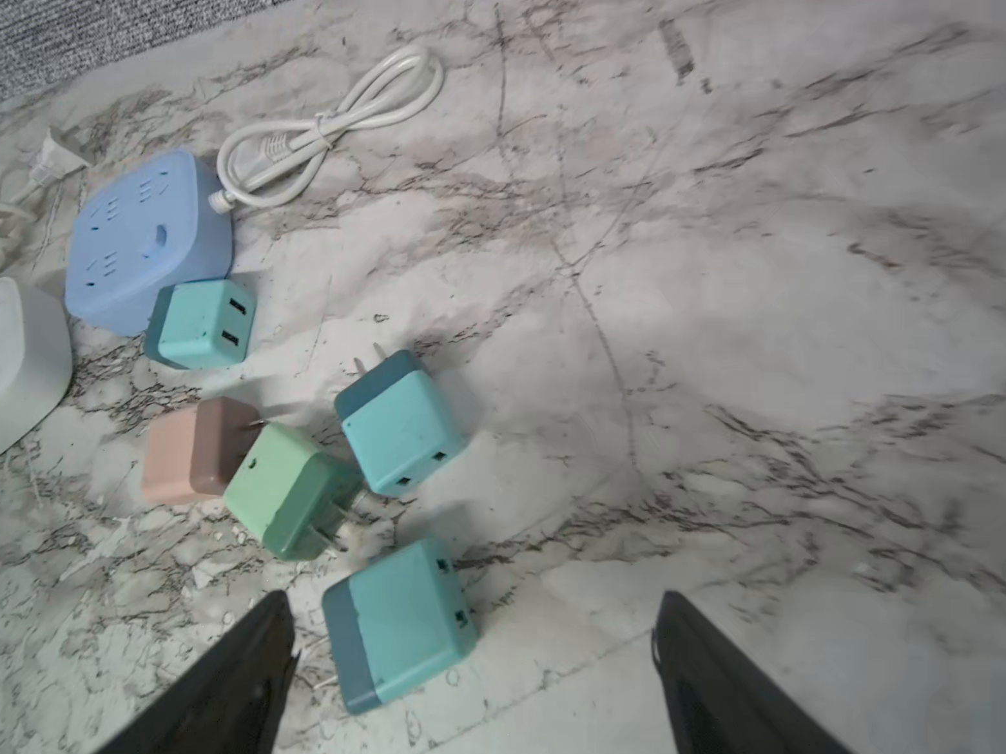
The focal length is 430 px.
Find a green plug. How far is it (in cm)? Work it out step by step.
Location: (285, 492)
Endpoints: (240, 465), (340, 524)
Apparent span = sqrt((340 - 240)^2 + (524 - 465)^2) = 116 px
Real span ≈ 5.0 cm
Depth = focal length * real span / apparent span = 430 * 5.0 / 116 = 18.5 cm
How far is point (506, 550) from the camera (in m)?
0.17
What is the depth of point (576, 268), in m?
0.20
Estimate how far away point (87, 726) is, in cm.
20.0
